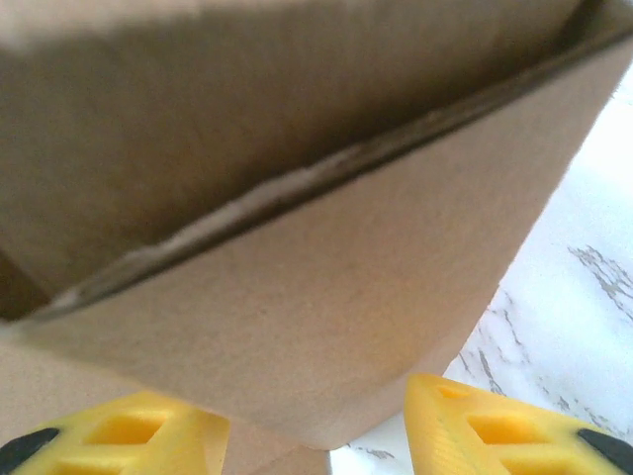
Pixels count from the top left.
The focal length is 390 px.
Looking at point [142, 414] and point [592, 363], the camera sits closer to point [142, 414].
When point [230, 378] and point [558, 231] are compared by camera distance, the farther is point [558, 231].
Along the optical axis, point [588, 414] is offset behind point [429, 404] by 8.3 cm.
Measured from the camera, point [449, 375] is 17.1 cm away.
